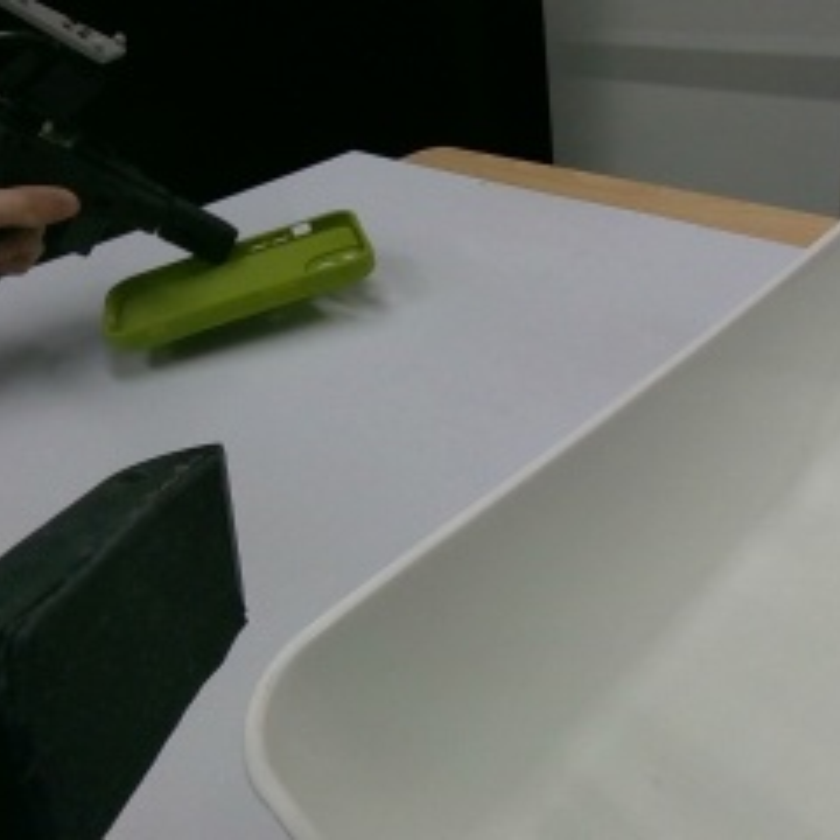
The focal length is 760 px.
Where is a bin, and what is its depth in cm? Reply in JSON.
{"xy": [778, 295], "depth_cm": 21.6}
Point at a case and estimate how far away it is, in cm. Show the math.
Pixel: (253, 285)
Opposite edges: (102, 328), (368, 240)
Size in the image = √((368 - 102)² + (328 - 240)²) = 280 px
Actual size ≈ 15.4 cm
Distance from the camera = focal length · actual size / size in the image = 760 · 15.4 / 280 = 41.8 cm
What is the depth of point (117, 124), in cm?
109.9
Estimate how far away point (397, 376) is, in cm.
38.3
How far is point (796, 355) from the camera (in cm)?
23.9
